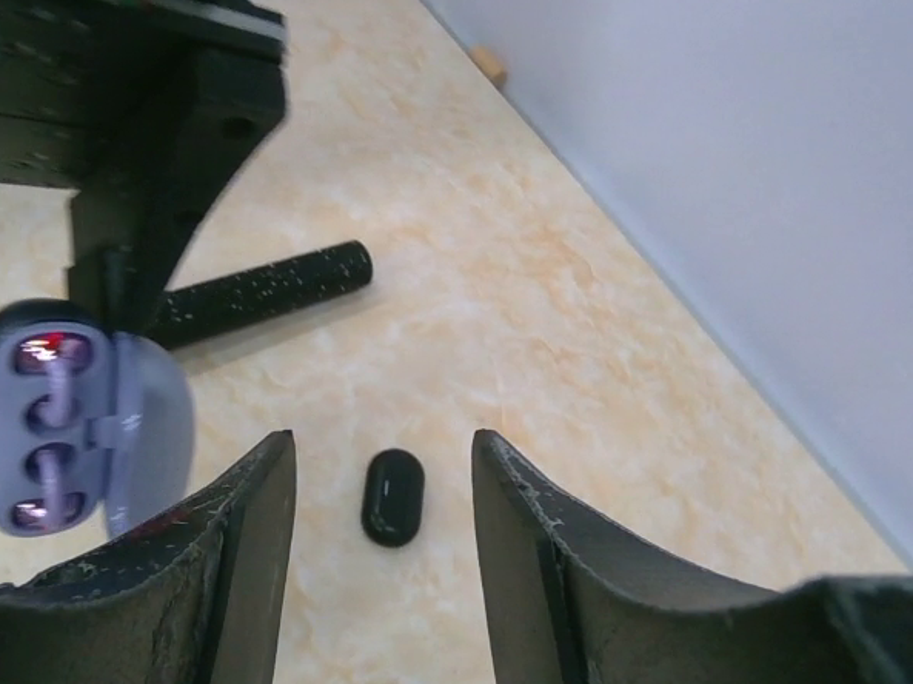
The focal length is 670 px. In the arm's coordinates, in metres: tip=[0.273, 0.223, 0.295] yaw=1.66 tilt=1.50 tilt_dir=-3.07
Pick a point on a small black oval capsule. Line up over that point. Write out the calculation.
Small black oval capsule: at (393, 496)
Spot straight below the gripper: (255, 677)
Error right in the picture: about 0.072 m
Error up in the picture: about 0.107 m
Picture right, in the arm's axes = (cos(yaw), sin(yaw)) = (cos(1.66), sin(1.66)) = (-0.089, 0.996)
Picture up, in the arm's axes = (-sin(yaw), cos(yaw)) = (-0.996, -0.089)
Move = error right * picture right + error up * picture up = 0.072 * (-0.089, 0.996) + 0.107 * (-0.996, -0.089) = (-0.113, 0.062) m
Goal = tip + move = (0.273, 0.223) + (-0.113, 0.062) = (0.160, 0.285) m
Distance to move = sqrt((-0.113)^2 + 0.062^2) = 0.129 m
Already lined up (within 0.02 m)? 0.129 >= 0.02, so no
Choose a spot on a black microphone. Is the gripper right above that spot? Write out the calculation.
Black microphone: at (265, 295)
Spot straight below the gripper: (255, 677)
Error right in the picture: about -0.027 m
Error up in the picture: about 0.245 m
Picture right, in the arm's axes = (cos(yaw), sin(yaw)) = (cos(1.66), sin(1.66)) = (-0.089, 0.996)
Picture up, in the arm's axes = (-sin(yaw), cos(yaw)) = (-0.996, -0.089)
Move = error right * picture right + error up * picture up = -0.027 * (-0.089, 0.996) + 0.245 * (-0.996, -0.089) = (-0.242, -0.049) m
Goal = tip + move = (0.273, 0.223) + (-0.242, -0.049) = (0.031, 0.174) m
Distance to move = sqrt((-0.242)^2 + (-0.049)^2) = 0.247 m
Lined up (within 0.02 m)? 0.247 >= 0.02, so no
